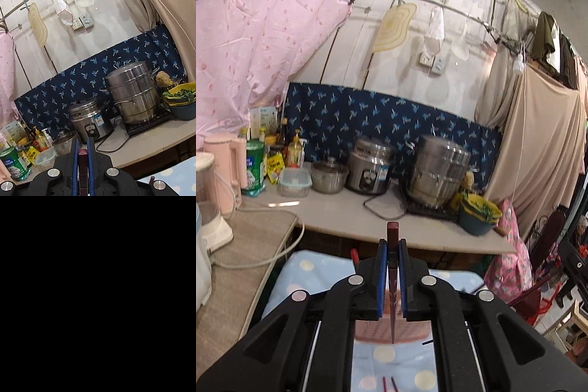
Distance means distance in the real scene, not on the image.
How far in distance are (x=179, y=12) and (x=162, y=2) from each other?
0.489 feet

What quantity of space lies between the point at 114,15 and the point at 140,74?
0.729 meters

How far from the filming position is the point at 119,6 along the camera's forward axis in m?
1.159

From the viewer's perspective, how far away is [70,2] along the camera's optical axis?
115.6 cm

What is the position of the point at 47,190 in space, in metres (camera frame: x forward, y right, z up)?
(0.058, -0.023, -0.044)

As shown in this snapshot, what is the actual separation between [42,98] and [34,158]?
0.503 meters

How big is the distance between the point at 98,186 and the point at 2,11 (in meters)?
1.757

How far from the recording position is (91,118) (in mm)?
913

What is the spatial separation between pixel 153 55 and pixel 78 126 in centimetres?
77.0

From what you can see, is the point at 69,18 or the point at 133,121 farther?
the point at 69,18

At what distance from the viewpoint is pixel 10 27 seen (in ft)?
3.910

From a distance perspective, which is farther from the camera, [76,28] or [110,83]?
[76,28]

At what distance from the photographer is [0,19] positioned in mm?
1008

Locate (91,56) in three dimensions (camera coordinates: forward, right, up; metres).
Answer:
(1.119, -0.048, 0.313)

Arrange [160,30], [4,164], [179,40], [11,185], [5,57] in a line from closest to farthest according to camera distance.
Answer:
[11,185] → [4,164] → [179,40] → [160,30] → [5,57]

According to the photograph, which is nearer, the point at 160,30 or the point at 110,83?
the point at 110,83

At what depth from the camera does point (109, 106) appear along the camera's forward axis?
120.2 centimetres

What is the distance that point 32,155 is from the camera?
96.3 cm

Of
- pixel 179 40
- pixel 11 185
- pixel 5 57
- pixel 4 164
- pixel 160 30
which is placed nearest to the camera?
pixel 11 185

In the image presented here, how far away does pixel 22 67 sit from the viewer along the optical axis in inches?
49.75

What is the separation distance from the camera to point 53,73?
4.148ft

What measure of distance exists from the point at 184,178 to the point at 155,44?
939 millimetres

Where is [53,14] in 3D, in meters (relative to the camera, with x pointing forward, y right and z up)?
(1.178, -0.385, 0.769)
